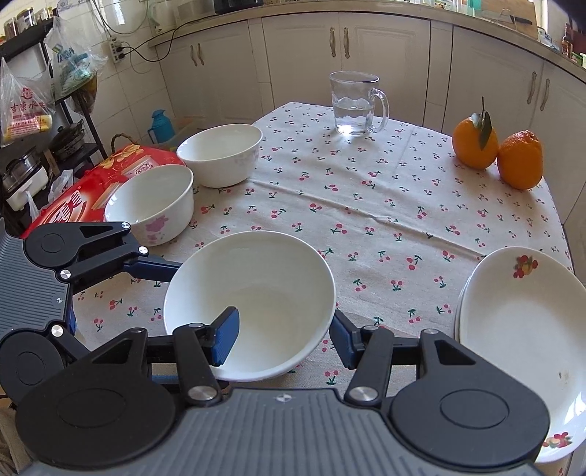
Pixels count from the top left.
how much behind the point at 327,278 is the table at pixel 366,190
~151 mm

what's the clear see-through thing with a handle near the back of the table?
a glass mug

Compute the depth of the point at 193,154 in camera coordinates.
~335 mm

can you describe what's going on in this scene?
it's a kitchen with a speckled table holding several white dishes, a glass mug and a couple of orange fruits. a black gripper is reaching in at the front, right by one of the white dishes. there are pale cabinets in the background and some plastic bags hanging on the left.

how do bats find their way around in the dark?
most of them use echolocation, making high-pitched sounds and listening for the echoes.

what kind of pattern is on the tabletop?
small dark speckles on a light surface

